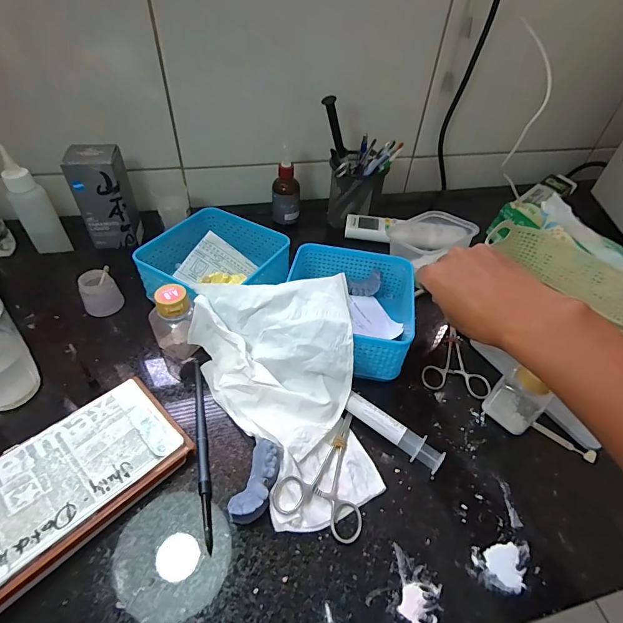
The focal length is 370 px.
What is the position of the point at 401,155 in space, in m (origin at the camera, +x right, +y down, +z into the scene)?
(0.164, -0.285, 0.682)

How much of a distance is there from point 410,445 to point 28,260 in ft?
1.96

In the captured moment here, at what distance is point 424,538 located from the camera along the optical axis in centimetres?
28.2

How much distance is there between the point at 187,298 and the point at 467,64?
55.3 cm

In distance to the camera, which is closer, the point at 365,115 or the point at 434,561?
the point at 434,561

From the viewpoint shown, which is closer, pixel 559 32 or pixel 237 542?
pixel 237 542

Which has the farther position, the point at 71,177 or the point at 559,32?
the point at 559,32

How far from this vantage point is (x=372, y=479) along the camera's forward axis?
308mm

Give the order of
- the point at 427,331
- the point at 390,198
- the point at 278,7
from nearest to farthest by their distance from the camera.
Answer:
the point at 427,331
the point at 278,7
the point at 390,198

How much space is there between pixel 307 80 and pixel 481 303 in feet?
1.60

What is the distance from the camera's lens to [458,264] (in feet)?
1.03

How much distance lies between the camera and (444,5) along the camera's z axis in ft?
1.74

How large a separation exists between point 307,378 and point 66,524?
0.676 ft

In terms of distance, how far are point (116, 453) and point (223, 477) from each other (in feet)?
0.28

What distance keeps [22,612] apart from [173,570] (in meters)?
0.35

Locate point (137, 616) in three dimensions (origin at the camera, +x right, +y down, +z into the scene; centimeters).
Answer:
(-11.3, 19.8, 24.1)

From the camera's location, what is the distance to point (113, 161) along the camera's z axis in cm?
44.7

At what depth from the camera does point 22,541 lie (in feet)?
0.81

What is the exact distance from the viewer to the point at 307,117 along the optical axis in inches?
24.54

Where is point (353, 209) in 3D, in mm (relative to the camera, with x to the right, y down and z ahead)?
(68, -167, 608)

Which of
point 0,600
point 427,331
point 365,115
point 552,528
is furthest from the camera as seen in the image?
point 365,115

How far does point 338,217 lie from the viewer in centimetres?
60.7

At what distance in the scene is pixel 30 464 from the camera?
0.28 metres
